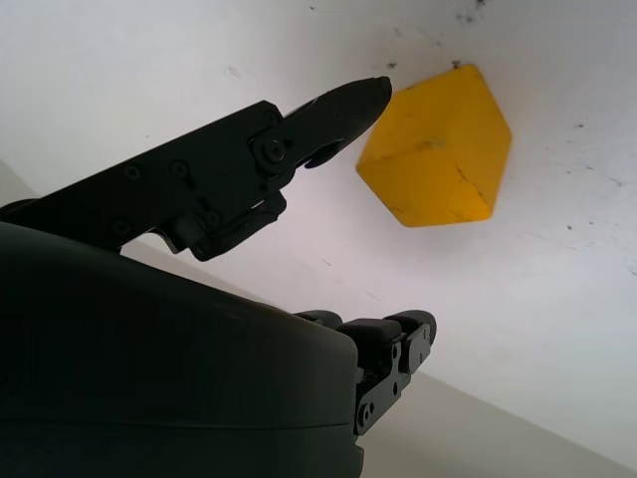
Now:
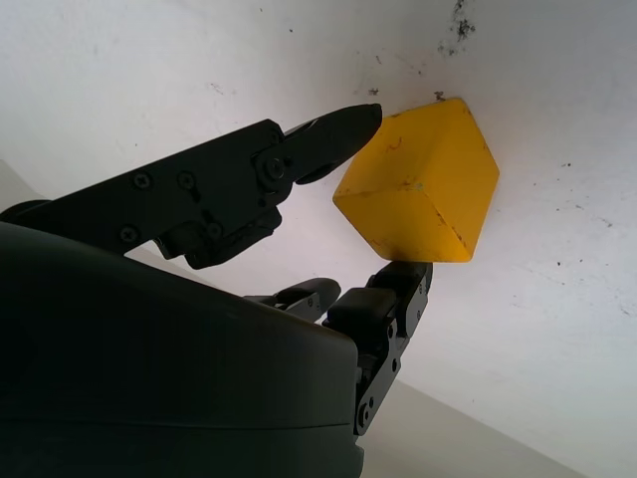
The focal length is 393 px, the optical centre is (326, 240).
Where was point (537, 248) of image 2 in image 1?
[549, 213]
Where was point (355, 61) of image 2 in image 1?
[375, 35]
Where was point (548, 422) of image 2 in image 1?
[557, 396]
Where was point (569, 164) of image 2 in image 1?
[581, 125]
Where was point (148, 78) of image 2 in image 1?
[165, 65]
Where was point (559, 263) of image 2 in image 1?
[570, 227]
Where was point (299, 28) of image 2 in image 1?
[320, 5]
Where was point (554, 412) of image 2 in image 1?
[563, 385]
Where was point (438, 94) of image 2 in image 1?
[455, 63]
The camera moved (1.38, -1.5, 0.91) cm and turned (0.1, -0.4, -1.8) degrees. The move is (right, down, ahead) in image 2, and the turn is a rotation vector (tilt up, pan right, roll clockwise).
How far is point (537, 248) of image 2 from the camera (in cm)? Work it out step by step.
In image 1: (549, 213)
Lens distortion: small
Corrected for the turn = (549, 213) rotated by (-0.1, 0.4, 1.8) degrees = (553, 221)
Disparity in y = 221 - 248 = -27 px
Pixels from centre = 221 - 240 = -19 px
Depth = (focal length · move down - pixels from centre · move ahead) / disparity = (393 · (-1.5) - (-19) · 0.91) / (-27) = (-589.5 - (-17.29)) / (-27) = -572.21 / (-27) = 21.2 cm
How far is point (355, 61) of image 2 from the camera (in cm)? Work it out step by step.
In image 1: (375, 35)
Lens distortion: small
Corrected for the turn = (375, 35) rotated by (-0.1, 0.4, 1.8) degrees = (384, 37)
Disparity in x = 384 - 355 = 29 px
Pixels from centre = 384 - 326 = 58 px
Depth = (focal length · move right - pixels from centre · move ahead) / disparity = (393 · 1.38 - 58 · 0.91) / 29 = (542.34 - 52.78) / 29 = 489.56 / 29 = 16.9 cm
